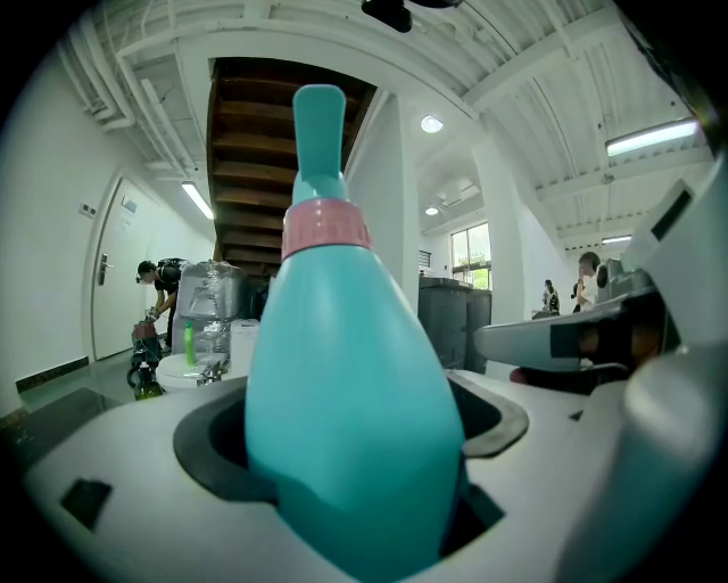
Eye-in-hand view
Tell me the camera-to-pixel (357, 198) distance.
around 1.38 meters
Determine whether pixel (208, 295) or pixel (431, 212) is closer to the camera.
pixel (208, 295)
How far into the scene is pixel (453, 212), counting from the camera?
around 6.39 meters
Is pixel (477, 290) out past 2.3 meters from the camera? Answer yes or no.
no
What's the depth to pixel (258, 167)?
around 1.25 meters
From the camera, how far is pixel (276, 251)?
around 2.14 meters
